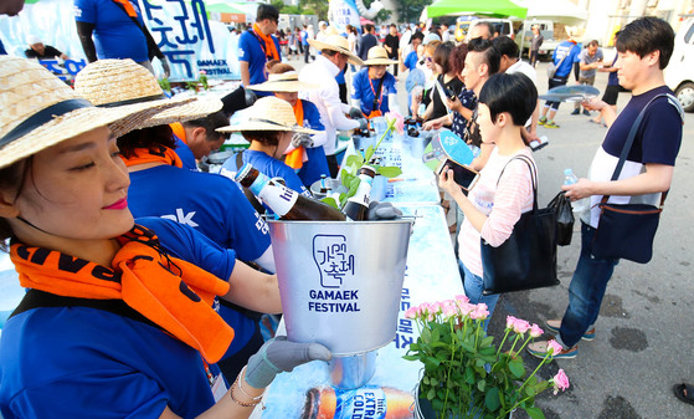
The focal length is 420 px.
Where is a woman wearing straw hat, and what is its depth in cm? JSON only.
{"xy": [184, 189], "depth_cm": 110.8}
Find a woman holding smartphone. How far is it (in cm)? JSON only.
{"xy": [494, 178], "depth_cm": 130.8}
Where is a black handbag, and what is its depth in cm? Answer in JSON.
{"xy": [627, 218], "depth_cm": 137.8}
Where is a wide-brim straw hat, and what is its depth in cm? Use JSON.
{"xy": [138, 91], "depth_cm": 109.3}
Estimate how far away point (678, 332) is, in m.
1.861
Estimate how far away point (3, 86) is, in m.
0.584
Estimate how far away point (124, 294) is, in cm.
69.6
